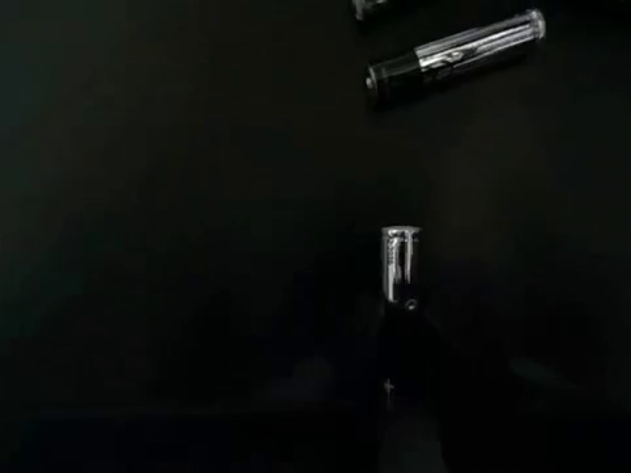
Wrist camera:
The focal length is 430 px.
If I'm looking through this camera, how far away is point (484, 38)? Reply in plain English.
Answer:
Estimated at 3.4 in.
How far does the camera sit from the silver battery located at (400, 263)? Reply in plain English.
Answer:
Somewhere near 3.5 in.
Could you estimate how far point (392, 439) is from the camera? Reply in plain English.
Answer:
Close to 3.7 in.
